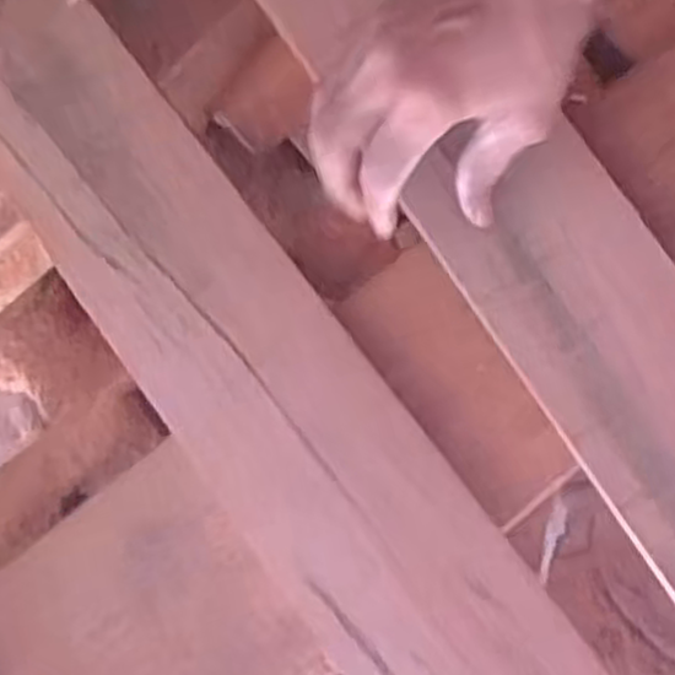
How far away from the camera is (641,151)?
514 millimetres

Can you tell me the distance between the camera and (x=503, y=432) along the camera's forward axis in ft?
1.683

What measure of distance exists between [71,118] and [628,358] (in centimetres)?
33.6

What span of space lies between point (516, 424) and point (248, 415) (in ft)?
0.467

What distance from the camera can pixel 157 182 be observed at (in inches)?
21.15

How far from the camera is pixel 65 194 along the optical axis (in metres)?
0.546

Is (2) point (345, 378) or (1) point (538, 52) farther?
(2) point (345, 378)

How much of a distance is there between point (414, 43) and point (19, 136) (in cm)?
26.8

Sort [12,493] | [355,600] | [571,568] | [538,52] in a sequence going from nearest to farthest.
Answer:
1. [538,52]
2. [355,600]
3. [12,493]
4. [571,568]

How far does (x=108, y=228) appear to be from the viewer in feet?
1.763

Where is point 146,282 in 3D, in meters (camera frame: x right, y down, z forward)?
(-0.098, -0.031, 0.527)

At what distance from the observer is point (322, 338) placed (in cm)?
51.8

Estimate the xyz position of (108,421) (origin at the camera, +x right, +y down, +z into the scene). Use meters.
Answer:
(-0.124, 0.045, 0.567)

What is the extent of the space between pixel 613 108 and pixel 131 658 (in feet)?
1.290

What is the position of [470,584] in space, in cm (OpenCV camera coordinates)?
(6.9, 12.3, 47.6)

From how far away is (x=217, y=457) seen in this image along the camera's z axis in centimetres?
50.5

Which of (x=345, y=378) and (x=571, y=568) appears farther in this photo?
(x=571, y=568)

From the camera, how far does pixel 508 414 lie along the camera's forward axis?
0.514 metres

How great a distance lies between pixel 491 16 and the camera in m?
0.371

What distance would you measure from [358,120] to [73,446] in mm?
266

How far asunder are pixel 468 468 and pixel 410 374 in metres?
0.062

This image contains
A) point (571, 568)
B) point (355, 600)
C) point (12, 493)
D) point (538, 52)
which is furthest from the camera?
point (571, 568)
